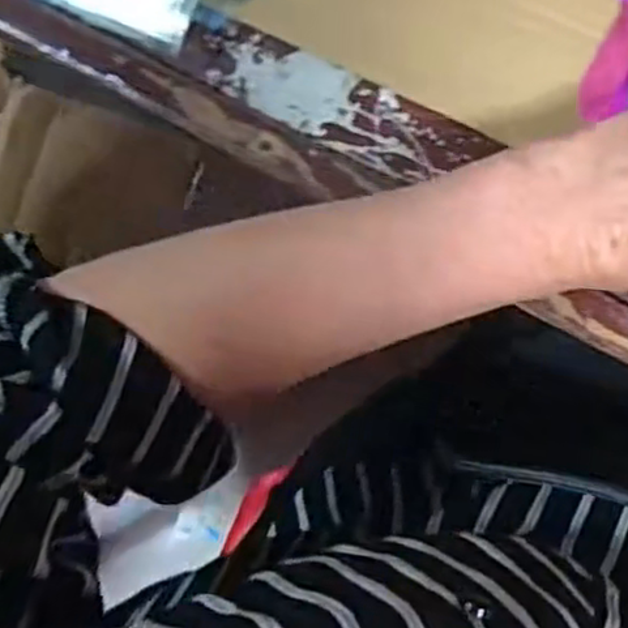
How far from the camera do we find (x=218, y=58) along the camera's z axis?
39.7 centimetres

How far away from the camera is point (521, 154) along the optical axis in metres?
0.29

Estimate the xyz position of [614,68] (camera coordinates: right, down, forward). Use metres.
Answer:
(0.129, -0.107, 0.341)

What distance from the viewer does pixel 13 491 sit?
0.26m

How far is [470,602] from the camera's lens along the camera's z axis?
22.8cm

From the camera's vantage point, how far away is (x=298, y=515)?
0.48 meters

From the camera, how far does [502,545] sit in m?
0.28

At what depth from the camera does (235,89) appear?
1.288 ft

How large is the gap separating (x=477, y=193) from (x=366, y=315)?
0.06 metres

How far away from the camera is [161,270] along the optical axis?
30.9cm

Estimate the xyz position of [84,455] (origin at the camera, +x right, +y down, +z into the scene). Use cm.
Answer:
(-6.8, 4.2, 28.8)

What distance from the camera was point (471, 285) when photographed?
30.3 centimetres

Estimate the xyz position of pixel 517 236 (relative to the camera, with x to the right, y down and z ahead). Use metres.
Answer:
(0.073, -0.028, 0.291)

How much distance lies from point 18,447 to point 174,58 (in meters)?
0.20
